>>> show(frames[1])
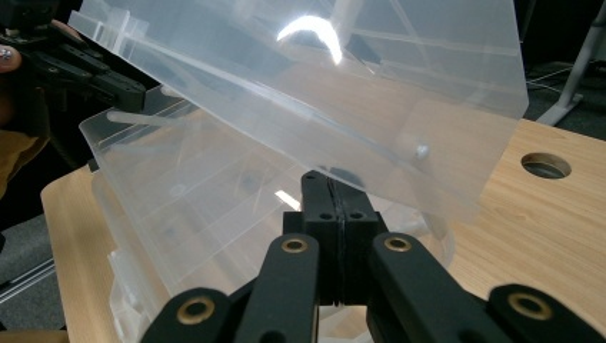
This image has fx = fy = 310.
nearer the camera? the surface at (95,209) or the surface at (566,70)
Of the surface at (95,209) and the surface at (566,70), the camera is closer to the surface at (95,209).
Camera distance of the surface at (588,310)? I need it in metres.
The depth of the surface at (588,310) is 0.250 m.
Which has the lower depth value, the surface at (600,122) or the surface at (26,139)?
Of the two, the surface at (600,122) and the surface at (26,139), the one nearest the camera is the surface at (26,139).
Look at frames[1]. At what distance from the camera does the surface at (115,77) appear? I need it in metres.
The surface at (115,77) has a depth from the camera of 0.289 m.
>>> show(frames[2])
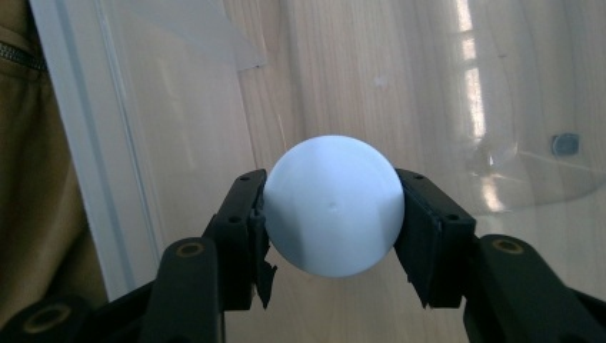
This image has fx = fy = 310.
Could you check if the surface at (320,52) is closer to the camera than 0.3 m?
Yep
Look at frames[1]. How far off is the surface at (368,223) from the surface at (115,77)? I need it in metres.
In the real scene, the surface at (115,77) and the surface at (368,223) are separated by 0.302 m, point to point.
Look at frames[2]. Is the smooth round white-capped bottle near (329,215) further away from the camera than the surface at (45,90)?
Nope
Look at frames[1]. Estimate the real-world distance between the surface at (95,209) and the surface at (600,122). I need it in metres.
The distance from the surface at (95,209) to the surface at (600,122) is 1.842 m.
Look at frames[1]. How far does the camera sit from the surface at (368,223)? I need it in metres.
The surface at (368,223) lies at roughly 0.079 m from the camera.
